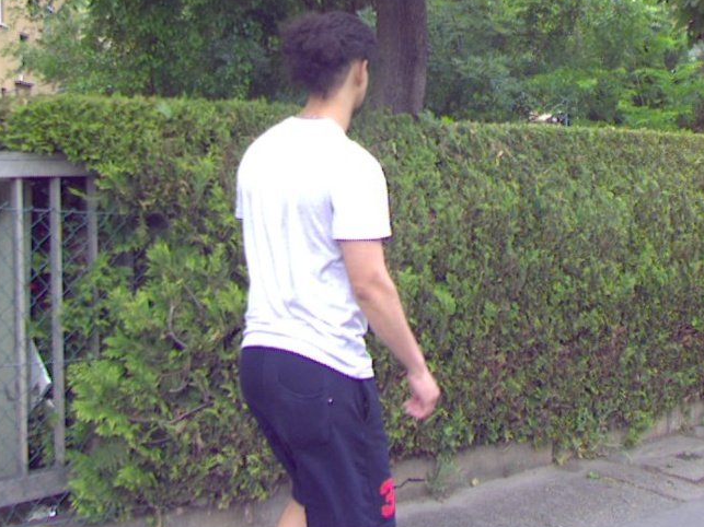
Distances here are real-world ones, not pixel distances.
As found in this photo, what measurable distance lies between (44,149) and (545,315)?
2.51 meters

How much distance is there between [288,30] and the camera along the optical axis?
267cm

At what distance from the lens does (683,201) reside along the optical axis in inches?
228

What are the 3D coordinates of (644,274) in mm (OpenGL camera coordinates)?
(1476, -50, -5543)

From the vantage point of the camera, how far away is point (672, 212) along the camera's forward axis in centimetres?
567

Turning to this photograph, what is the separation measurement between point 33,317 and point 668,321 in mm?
3537

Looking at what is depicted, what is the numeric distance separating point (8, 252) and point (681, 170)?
3725mm

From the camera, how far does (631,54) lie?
13811 mm

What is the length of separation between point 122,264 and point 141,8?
9.63 meters

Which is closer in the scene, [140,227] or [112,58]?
[140,227]

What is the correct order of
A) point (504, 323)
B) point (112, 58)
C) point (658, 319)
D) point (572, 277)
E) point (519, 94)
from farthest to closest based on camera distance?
1. point (112, 58)
2. point (519, 94)
3. point (658, 319)
4. point (572, 277)
5. point (504, 323)

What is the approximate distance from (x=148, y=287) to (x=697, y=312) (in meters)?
3.48

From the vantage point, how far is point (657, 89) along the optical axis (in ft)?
46.4

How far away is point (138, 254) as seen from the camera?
12.5 feet

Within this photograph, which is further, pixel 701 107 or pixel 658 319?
pixel 701 107

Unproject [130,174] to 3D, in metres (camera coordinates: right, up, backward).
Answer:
(-0.74, 0.29, -3.62)

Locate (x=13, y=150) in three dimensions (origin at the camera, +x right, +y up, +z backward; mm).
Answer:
(-1075, 345, -3413)

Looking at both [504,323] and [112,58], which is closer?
[504,323]

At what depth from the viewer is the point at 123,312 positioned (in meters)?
3.56

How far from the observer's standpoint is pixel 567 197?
511cm

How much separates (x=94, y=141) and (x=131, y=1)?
1013cm

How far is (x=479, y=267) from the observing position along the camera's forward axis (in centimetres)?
467

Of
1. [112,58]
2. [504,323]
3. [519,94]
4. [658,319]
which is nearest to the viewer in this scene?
[504,323]
